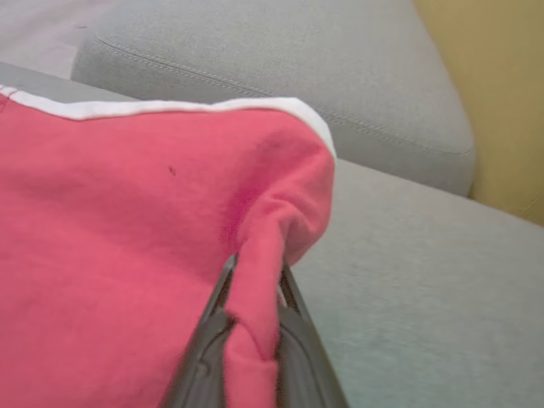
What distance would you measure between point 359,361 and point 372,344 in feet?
0.043

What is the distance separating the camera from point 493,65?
58.0 centimetres

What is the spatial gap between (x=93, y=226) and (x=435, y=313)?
177 mm

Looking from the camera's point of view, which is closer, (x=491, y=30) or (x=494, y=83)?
(x=494, y=83)

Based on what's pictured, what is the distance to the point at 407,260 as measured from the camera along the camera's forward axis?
0.218 meters

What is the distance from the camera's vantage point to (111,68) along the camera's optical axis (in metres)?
0.447

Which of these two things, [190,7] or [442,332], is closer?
[442,332]

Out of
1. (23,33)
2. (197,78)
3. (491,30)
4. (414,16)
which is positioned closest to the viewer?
(197,78)

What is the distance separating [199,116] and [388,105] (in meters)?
0.397

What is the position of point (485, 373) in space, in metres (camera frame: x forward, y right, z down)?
(0.172, 0.107, 0.085)

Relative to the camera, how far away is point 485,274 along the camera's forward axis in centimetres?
23.3

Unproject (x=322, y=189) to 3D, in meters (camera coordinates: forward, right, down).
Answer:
(0.113, 0.016, -0.005)

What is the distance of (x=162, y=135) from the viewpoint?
122 mm

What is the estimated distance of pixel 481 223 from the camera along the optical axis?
0.937 ft

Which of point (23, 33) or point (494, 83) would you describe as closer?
point (494, 83)

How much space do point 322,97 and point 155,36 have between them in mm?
222

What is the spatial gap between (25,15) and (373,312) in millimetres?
1492

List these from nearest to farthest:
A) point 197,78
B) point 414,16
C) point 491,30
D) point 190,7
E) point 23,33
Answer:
point 197,78, point 190,7, point 491,30, point 414,16, point 23,33

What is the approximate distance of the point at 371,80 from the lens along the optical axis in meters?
0.488

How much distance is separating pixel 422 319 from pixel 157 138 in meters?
0.160

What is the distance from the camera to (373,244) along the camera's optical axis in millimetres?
220

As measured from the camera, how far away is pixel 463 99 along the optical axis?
62.8cm

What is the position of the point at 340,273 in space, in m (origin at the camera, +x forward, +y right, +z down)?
(0.193, 0.038, 0.039)
